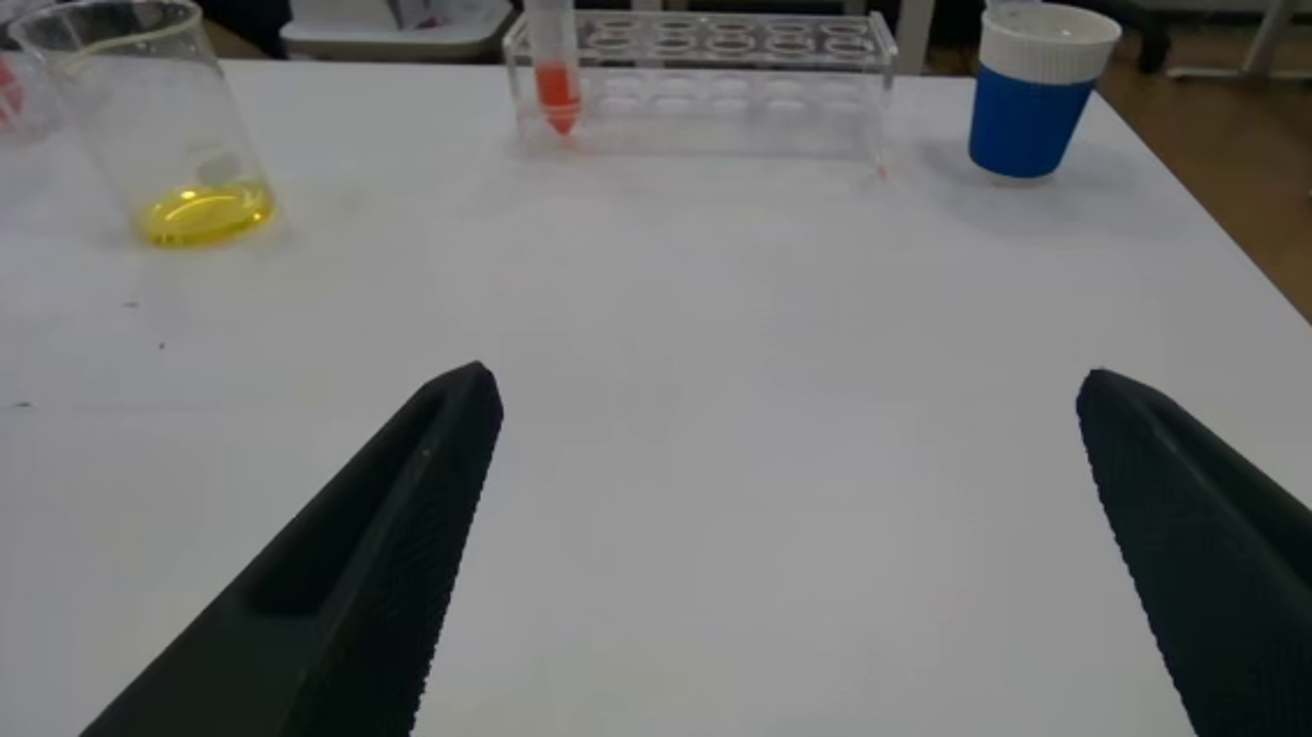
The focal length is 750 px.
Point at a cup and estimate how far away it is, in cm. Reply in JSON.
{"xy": [125, 56], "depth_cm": 34.5}
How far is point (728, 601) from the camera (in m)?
0.26
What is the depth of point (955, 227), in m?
0.44
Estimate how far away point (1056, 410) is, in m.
0.33
